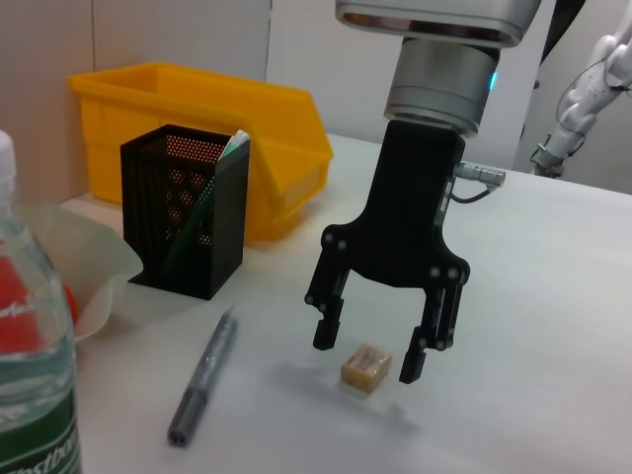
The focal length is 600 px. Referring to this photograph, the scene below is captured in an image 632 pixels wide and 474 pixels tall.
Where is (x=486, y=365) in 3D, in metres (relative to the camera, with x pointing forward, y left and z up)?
(0.419, -0.123, -0.088)

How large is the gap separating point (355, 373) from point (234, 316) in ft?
0.356

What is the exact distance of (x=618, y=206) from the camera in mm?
766

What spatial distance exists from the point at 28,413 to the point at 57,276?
0.049 metres

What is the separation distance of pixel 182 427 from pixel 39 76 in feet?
1.183

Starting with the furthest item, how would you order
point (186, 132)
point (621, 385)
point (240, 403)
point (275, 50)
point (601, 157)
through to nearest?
point (601, 157), point (275, 50), point (186, 132), point (621, 385), point (240, 403)

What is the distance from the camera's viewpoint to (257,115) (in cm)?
63.4

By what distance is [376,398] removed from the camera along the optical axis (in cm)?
37.4

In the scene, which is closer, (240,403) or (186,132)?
(240,403)

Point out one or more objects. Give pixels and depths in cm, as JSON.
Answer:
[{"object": "eraser", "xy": [365, 366], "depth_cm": 38.1}]

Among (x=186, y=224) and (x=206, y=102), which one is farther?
(x=206, y=102)

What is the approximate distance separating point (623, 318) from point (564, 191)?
334mm

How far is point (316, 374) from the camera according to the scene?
0.389 metres

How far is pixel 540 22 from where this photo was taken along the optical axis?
828mm

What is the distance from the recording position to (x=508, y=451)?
13.57 inches

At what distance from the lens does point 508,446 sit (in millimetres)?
348

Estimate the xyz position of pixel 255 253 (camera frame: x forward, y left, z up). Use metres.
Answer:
(0.537, 0.048, -0.012)

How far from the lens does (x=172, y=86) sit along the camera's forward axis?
657mm
